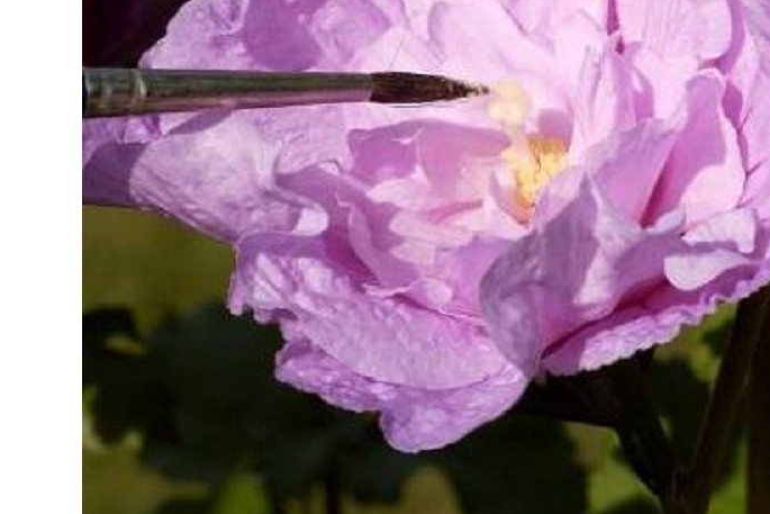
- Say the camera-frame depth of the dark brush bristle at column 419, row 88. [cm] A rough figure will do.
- 42 cm
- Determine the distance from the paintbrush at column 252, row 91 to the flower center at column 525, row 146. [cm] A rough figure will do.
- 3 cm
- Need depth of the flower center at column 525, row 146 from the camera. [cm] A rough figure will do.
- 42 cm
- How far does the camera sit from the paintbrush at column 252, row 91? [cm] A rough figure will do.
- 41 cm
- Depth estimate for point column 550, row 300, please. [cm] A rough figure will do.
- 39 cm
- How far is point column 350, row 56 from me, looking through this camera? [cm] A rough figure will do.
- 42 cm
